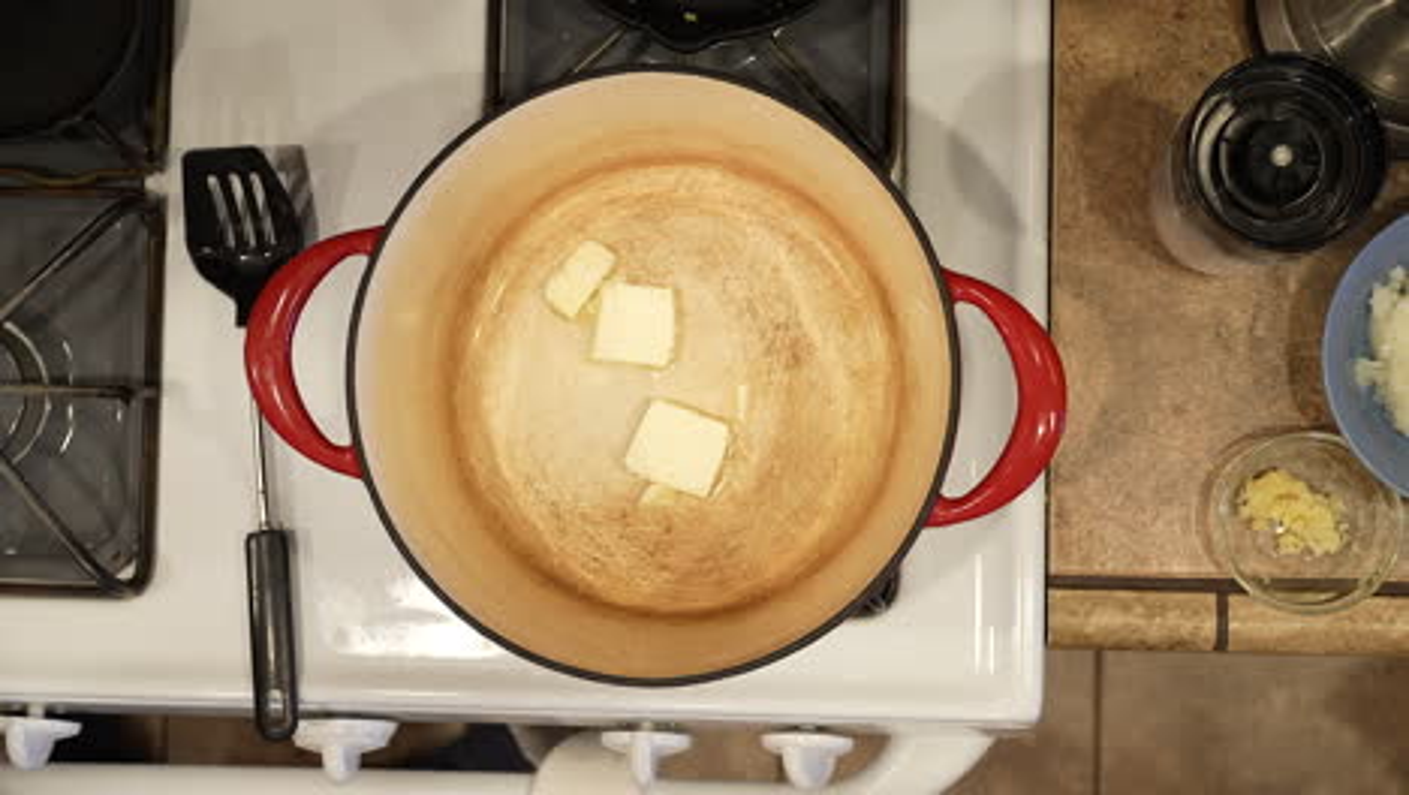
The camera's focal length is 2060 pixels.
Q: Using depth, how far is the black pot rim @ (763, 657) from the black jar lid @ (1284, 152) in millimeters? No need to be exact. Don't use digits.
A: Three hundred fifty-one millimetres.
Q: what length is the minced garlic
(Unit: millimeters) No need to be exact. Don't use digits.
A: Fifty-six millimetres.
Q: How wide is the black jar lid from the gripper's point of view in millimeters? No need to be exact. Don't use digits.
A: Ninety-six millimetres.
Q: How long is the black slotted spatula at its longest point in millimeters? No need to be exact. Don't use digits.
A: Two hundred eighty millimetres.
Q: Give me the width of the red enameled dutch oven, please. (Unit: millimeters) No need to be exact. Don't use digits.
A: Three hundred eighty-eight millimetres.
Q: From this photo, how wide is the black pot rim in millimeters? No need to be exact. Don't use digits.
A: Two hundred sixty-four millimetres.
Q: Can you estimate how wide the pat of butter @ (678, 447) actually is in millimeters? No need to be exact. Don't use digits.
A: Thirty-six millimetres.
